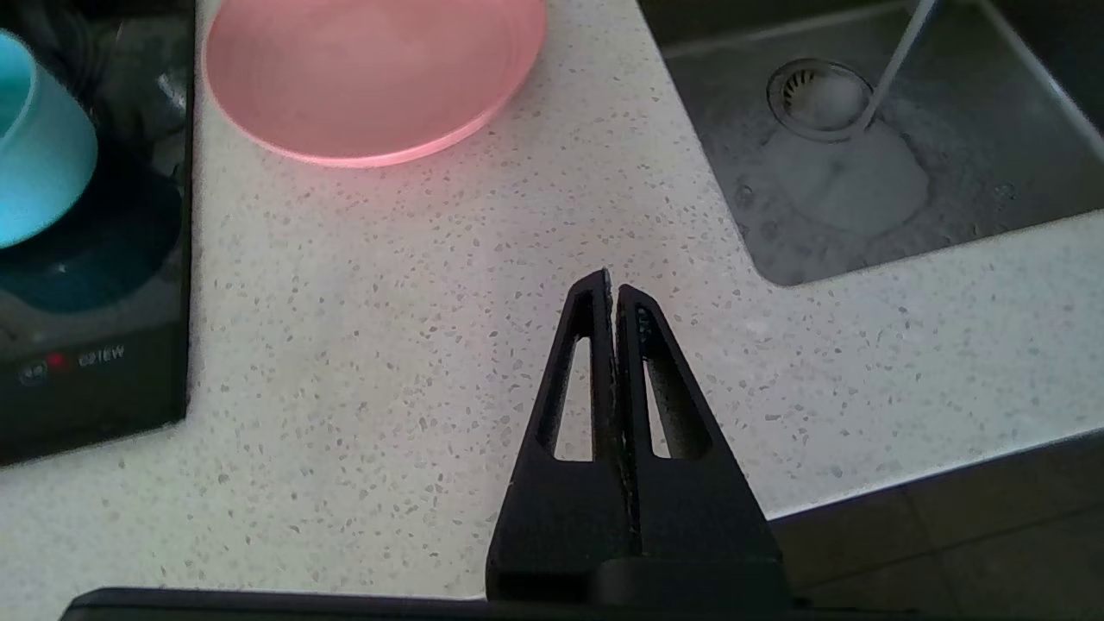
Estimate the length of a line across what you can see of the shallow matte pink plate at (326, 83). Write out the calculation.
Actual span ≈ 17.7 cm
Edges: (207, 83), (521, 83)
Span in pixels = 521 - 207 = 314 px
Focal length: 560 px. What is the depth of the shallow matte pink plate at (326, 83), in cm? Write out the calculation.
Depth = focal length × actual span / span in pixels = 560 × 17.7 / 314 = 31.6 cm
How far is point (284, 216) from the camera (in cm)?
30.5
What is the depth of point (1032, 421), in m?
0.251
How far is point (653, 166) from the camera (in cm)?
31.0
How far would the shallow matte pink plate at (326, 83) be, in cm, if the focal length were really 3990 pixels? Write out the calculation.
Depth = focal length × actual span / span in pixels = 3990 × 17.7 / 314 = 224.9 cm
